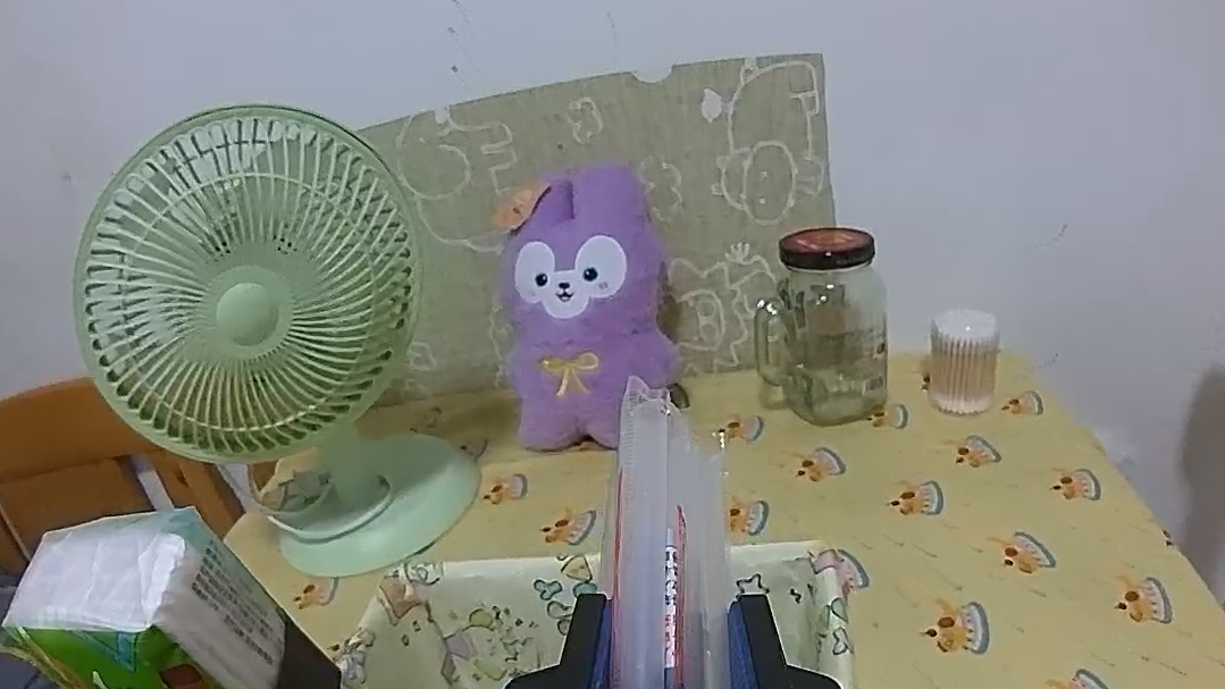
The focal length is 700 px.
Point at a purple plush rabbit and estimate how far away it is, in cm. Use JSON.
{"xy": [582, 265], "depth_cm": 51.8}
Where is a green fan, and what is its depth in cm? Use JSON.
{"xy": [249, 254], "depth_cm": 31.9}
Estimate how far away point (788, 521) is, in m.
0.446
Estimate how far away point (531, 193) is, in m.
0.539
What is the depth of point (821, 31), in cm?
49.2
